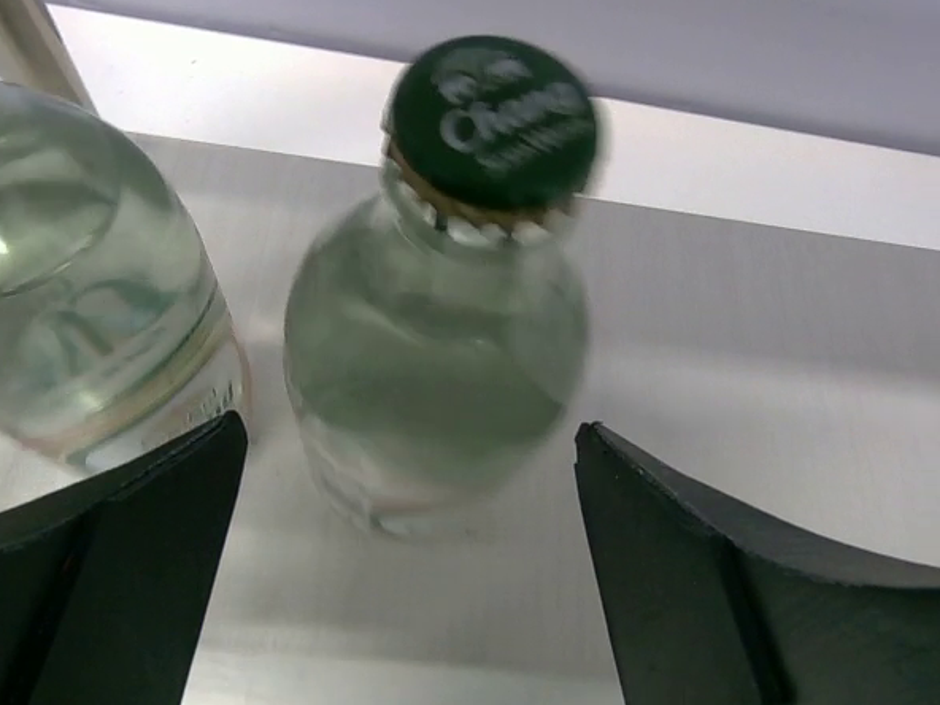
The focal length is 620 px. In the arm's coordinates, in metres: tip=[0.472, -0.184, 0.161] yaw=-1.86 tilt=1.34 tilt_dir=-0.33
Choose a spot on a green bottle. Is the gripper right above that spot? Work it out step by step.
Green bottle: at (437, 308)
Spot straight below the gripper: (408, 433)
Offset right in the image ≈ -0.001 m
Offset up in the image ≈ 0.003 m
Image right, in the arm's axes = (cos(yaw), sin(yaw)) = (cos(-1.86), sin(-1.86)) = (-0.285, -0.958)
Image up, in the arm's axes = (-sin(yaw), cos(yaw)) = (0.958, -0.285)
Move = offset right × image right + offset up × image up = -0.001 × (-0.285, -0.958) + 0.003 × (0.958, -0.285) = (0.003, 0.000) m
Goal = tip + move = (0.472, -0.184) + (0.003, 0.000) = (0.475, -0.184) m
Distance to move = √(0.003² + 0.000²) = 0.003 m
Lined up (within 0.02 m)? 0.003 < 0.02, so yes
